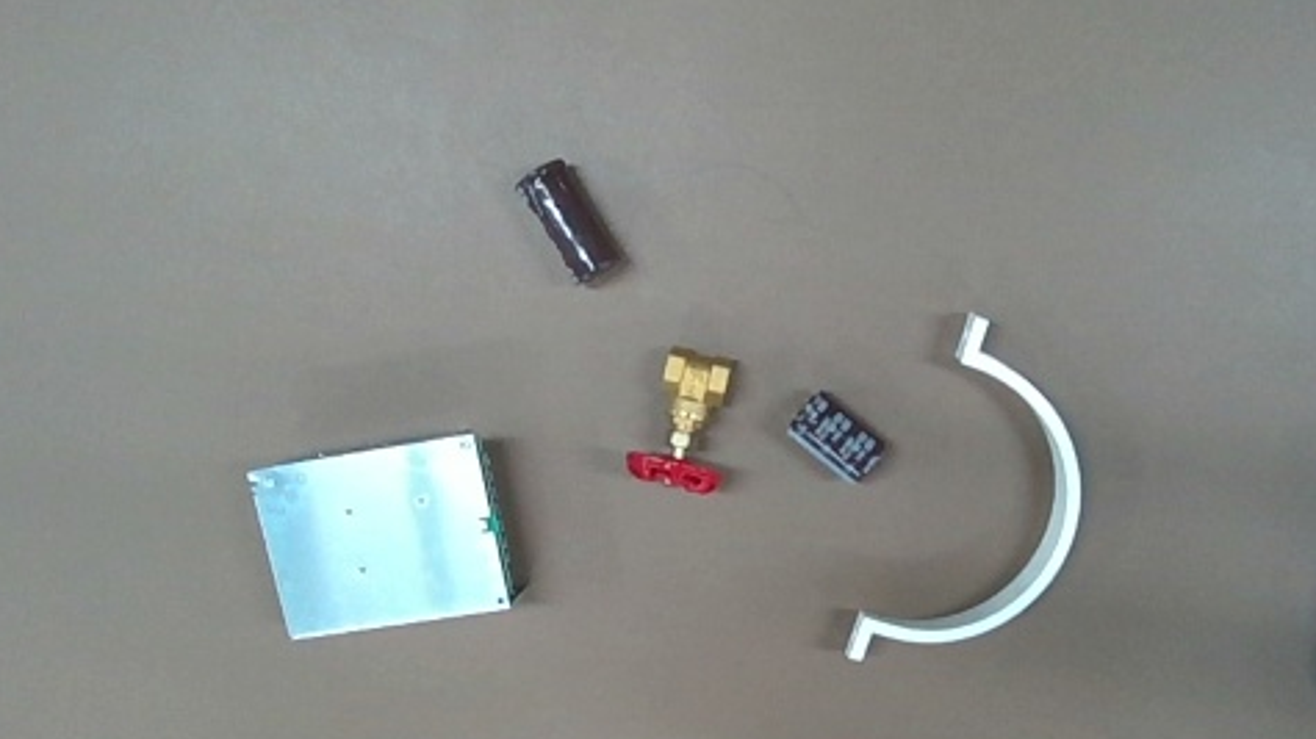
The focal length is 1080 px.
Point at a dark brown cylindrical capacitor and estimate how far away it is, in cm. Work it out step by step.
Position in the image: (552, 189)
Opposite edges: (537, 168), (605, 275)
Span in the image = sqrt((605 - 537)^2 + (275 - 168)^2) = 127 px
Physical span: about 6.5 cm
Distance = focal length * physical span / span in the image = 1080 * 6.5 / 127 = 55.3 cm
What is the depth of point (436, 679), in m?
0.637
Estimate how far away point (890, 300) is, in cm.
57.8
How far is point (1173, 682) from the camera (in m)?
0.608
